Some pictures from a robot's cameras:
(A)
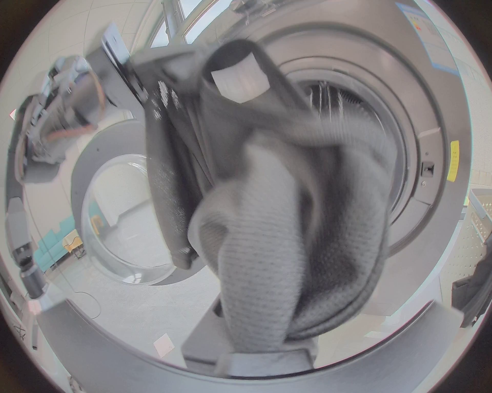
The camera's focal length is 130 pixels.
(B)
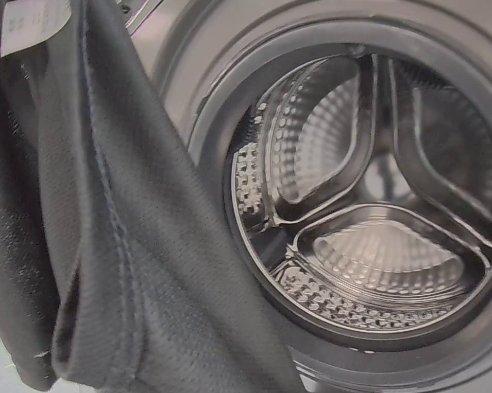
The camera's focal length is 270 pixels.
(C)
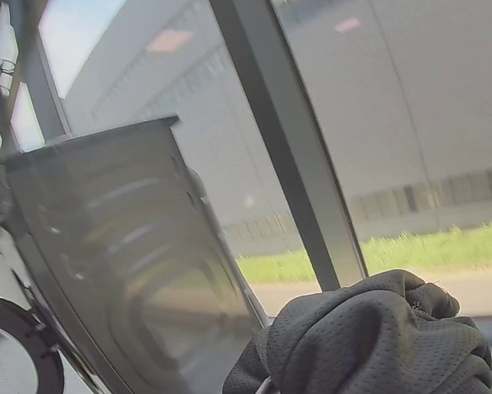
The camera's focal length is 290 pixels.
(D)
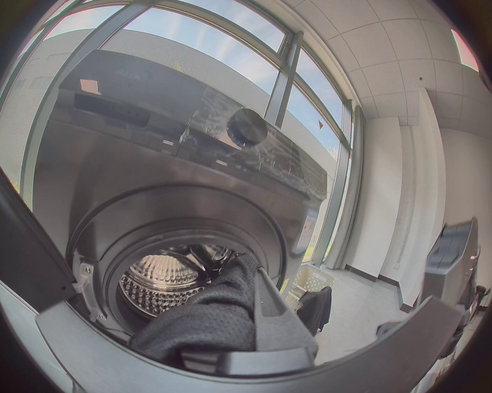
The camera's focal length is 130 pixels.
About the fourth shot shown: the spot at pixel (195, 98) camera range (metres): 0.145
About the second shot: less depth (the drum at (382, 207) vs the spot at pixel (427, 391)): spot at pixel (427, 391)
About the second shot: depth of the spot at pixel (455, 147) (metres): 0.350
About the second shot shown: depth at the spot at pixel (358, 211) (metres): 0.465
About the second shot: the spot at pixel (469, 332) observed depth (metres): 0.154
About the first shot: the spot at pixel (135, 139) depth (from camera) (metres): 0.216
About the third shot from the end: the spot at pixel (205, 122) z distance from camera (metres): 0.244
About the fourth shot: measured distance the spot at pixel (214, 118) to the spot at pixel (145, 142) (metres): 0.092
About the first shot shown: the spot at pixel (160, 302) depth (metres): 0.475
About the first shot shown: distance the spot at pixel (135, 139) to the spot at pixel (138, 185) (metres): 0.098
